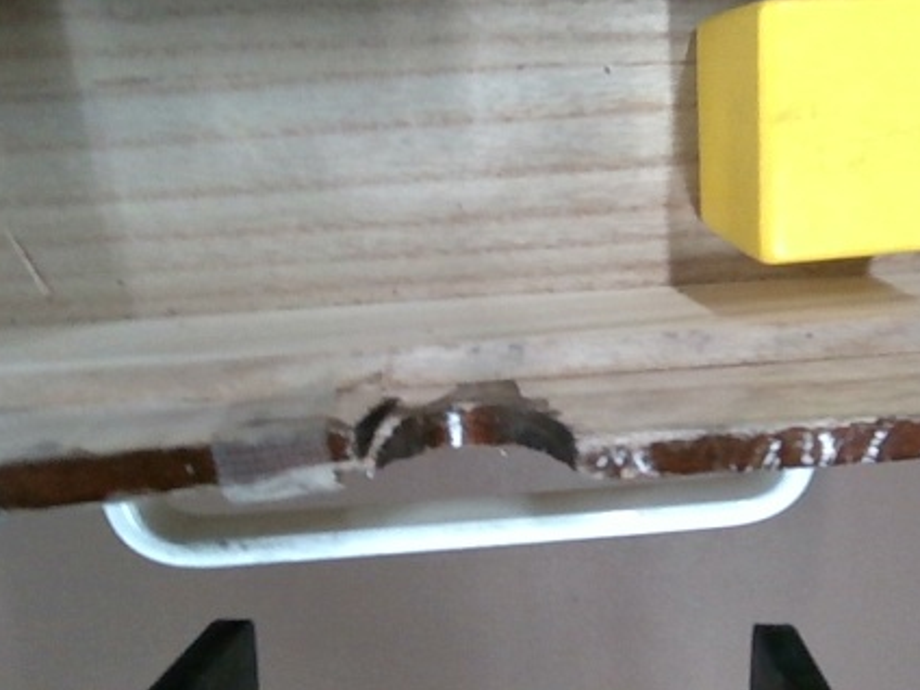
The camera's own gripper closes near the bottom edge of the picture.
| gripper-closest of the handle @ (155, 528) and the yellow block | the handle |
